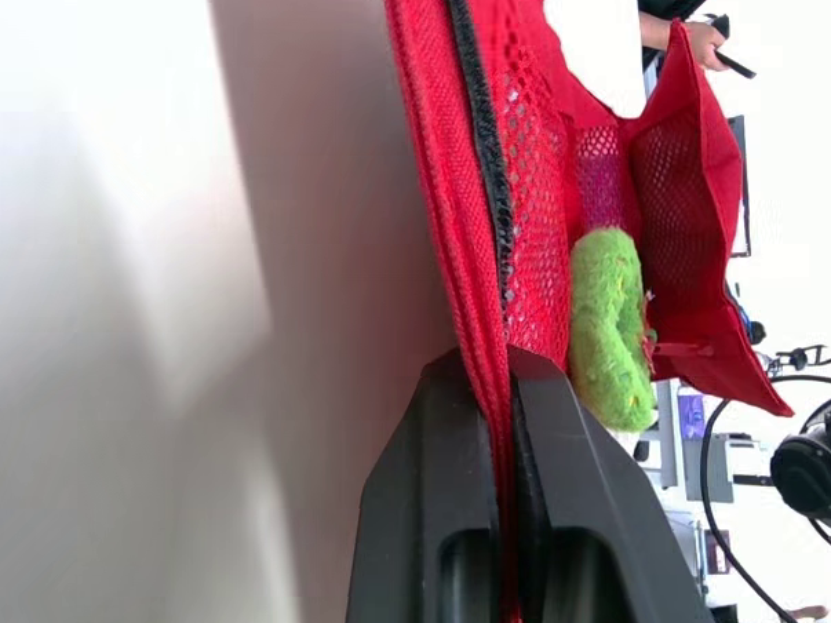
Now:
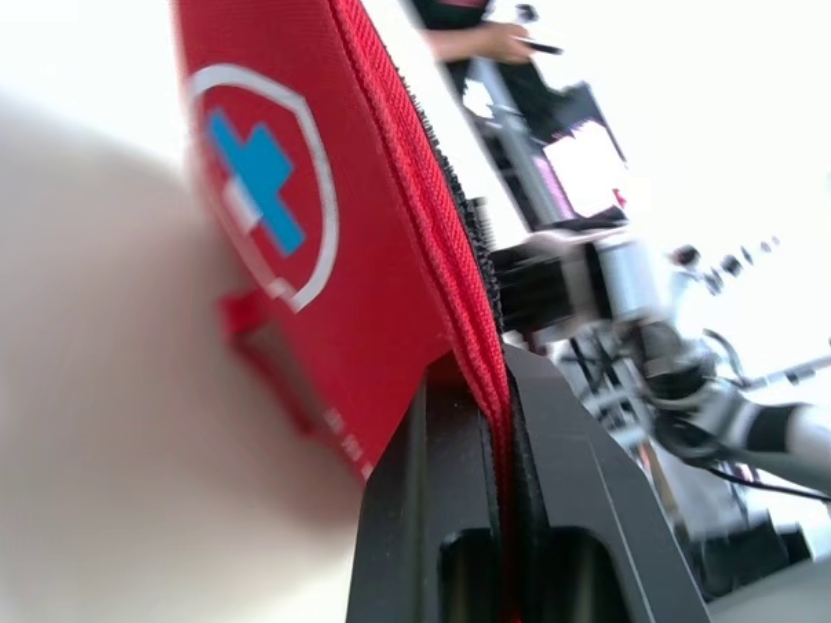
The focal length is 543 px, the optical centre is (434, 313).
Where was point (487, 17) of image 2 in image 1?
[690, 16]
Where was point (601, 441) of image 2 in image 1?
on the gripper
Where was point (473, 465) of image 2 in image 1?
on the gripper
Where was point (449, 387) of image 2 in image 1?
on the gripper
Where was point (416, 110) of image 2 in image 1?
moved
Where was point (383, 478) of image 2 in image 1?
on the gripper
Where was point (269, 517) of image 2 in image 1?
hidden
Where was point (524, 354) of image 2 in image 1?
on the gripper
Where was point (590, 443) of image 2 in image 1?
on the gripper
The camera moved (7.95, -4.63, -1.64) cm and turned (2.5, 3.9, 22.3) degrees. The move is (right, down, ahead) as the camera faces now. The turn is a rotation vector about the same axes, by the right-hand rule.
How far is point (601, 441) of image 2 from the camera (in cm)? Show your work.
Match in image 1: it moves with the camera, so can't triangulate
Estimated depth ≈ 6.5 cm
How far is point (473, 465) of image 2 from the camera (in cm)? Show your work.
Match in image 1: it moves with the camera, so can't triangulate
Estimated depth ≈ 6.2 cm
